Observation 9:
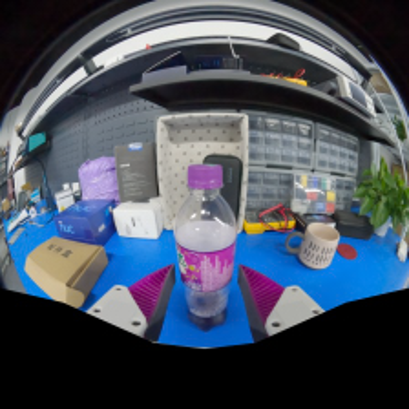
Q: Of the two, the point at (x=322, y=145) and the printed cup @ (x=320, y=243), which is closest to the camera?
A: the printed cup @ (x=320, y=243)
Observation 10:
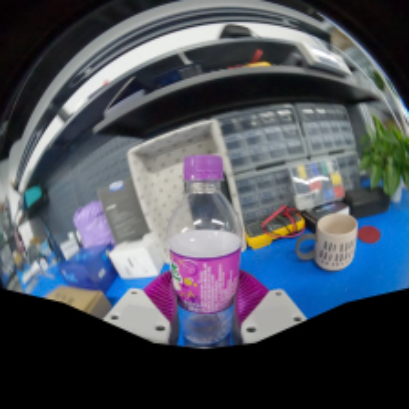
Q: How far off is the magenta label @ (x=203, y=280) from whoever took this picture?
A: 9.8 centimetres
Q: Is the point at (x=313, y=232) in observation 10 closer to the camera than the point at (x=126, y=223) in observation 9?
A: yes
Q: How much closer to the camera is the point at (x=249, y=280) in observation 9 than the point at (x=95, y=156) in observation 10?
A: 54.6 centimetres
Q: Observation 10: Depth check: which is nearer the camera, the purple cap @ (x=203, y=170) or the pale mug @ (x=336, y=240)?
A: the purple cap
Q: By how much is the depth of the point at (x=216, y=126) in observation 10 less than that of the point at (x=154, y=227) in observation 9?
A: 10.2 centimetres
